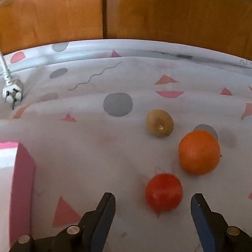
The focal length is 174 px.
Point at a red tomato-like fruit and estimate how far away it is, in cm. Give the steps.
Location: (164, 192)
Edge pixels: (144, 198), (182, 187)
Size in the image = sqrt((182 - 144)**2 + (198 - 187)**2) = 40 px
True size ~ 2.9 cm
Depth = focal length * true size / size in the image = 174 * 2.9 / 40 = 12.6 cm
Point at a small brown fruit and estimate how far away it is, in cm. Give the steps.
Location: (159, 123)
Edge pixels: (145, 123), (173, 123)
Size in the image = 173 - 145 = 28 px
True size ~ 2.7 cm
Depth = focal length * true size / size in the image = 174 * 2.7 / 28 = 16.8 cm
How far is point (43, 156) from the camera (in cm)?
13.9
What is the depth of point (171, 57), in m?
0.266
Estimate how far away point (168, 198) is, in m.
0.121
